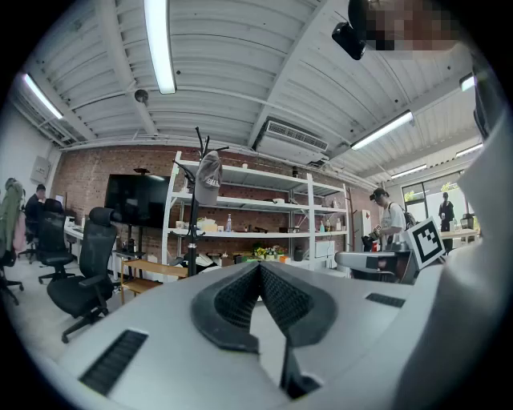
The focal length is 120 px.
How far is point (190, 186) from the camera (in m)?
1.916
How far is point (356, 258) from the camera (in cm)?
15.3
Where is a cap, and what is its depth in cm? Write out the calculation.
Location: (209, 175)
Edges: (195, 178), (221, 178)
Size in the image = 221 - 195 = 26 px
Actual size ~ 12.7 cm
Distance = focal length * actual size / size in the image = 120 * 12.7 / 26 = 58.6 cm
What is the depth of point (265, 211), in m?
2.293
